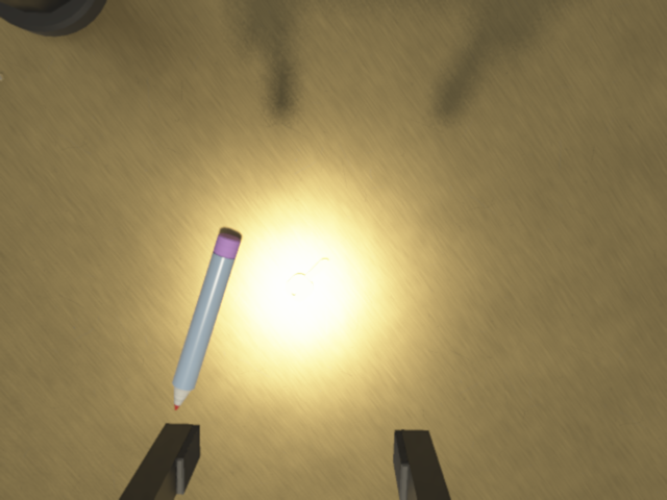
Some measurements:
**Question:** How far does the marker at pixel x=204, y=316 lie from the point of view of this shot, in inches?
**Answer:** 17.1 in

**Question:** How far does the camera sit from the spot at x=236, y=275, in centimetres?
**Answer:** 44.7 cm

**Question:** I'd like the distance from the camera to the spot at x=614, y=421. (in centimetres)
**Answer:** 46.9 cm

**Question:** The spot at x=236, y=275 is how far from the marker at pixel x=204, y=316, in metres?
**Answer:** 0.039 m

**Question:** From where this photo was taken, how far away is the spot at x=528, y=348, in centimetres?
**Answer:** 45.8 cm

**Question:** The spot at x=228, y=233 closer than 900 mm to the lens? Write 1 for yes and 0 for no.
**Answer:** 1

